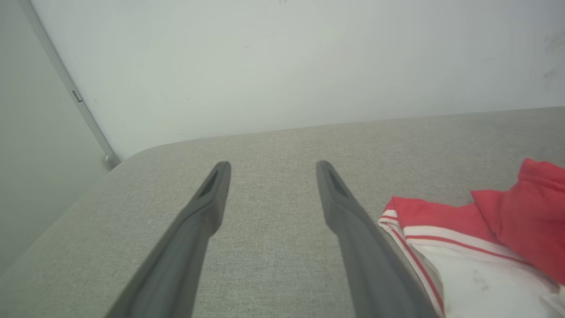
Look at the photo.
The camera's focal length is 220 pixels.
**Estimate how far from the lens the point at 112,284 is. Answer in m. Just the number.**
0.209

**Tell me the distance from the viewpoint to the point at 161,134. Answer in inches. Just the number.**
29.0

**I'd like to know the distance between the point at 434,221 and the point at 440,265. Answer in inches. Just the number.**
1.8

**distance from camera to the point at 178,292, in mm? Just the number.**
62

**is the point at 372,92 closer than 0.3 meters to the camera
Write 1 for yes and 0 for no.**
0

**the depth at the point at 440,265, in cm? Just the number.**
16.9

